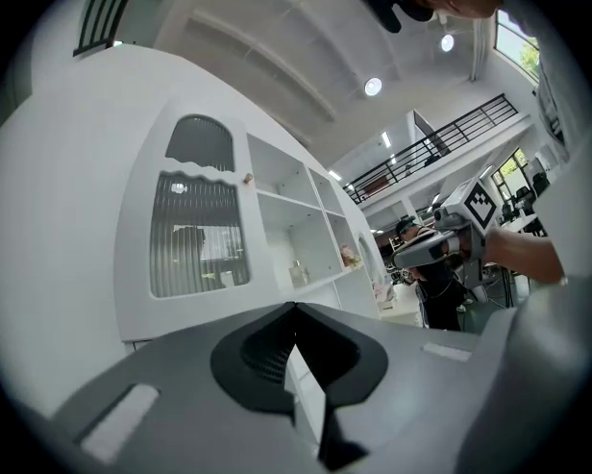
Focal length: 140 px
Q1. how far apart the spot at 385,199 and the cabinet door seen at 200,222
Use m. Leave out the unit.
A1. 4.393

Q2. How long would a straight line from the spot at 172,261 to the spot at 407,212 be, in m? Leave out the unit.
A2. 4.404

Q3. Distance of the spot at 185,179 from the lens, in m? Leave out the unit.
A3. 0.255

